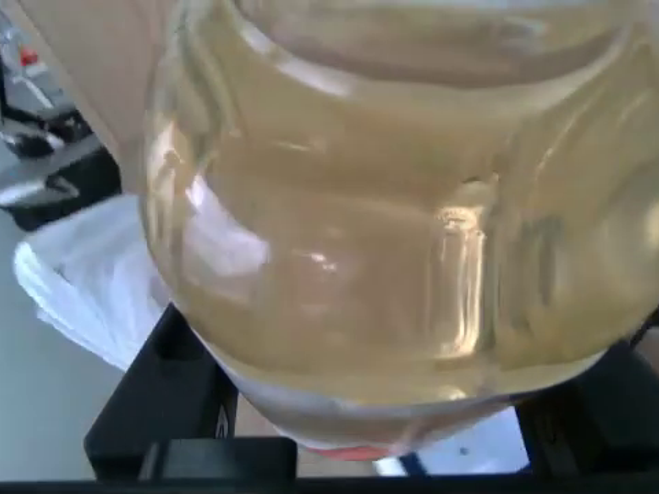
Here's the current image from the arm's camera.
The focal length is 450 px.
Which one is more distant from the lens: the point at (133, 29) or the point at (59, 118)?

point at (59, 118)

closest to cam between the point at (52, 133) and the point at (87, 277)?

point at (87, 277)

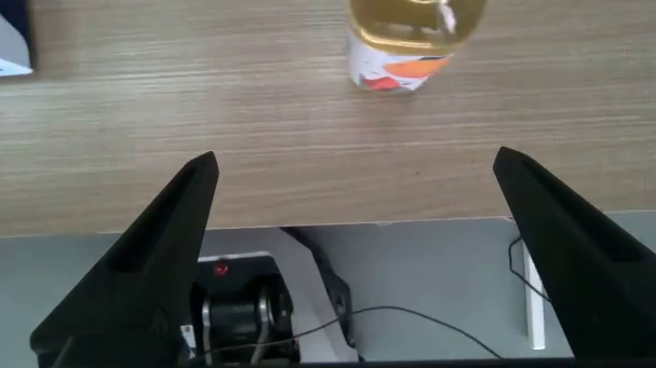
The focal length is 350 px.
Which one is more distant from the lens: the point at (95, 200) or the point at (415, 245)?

point at (415, 245)

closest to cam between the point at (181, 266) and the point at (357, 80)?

point at (181, 266)

